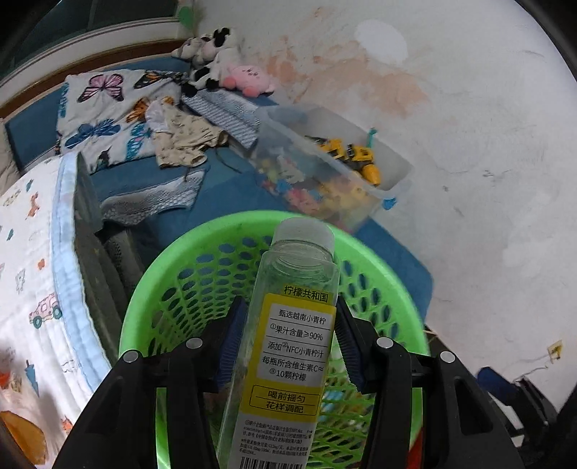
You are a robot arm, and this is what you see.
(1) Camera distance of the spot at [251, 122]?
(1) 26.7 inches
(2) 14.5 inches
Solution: (1) 26.7 inches
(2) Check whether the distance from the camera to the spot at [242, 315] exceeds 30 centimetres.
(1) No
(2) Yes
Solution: (1) No
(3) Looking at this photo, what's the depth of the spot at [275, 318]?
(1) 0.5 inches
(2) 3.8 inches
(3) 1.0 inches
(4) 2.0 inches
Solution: (2) 3.8 inches
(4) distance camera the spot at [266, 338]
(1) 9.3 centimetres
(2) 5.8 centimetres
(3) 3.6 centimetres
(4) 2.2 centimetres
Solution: (1) 9.3 centimetres
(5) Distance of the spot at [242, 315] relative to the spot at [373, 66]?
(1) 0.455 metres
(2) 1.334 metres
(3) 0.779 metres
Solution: (3) 0.779 metres
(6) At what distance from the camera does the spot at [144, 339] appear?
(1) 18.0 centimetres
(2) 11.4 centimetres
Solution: (2) 11.4 centimetres
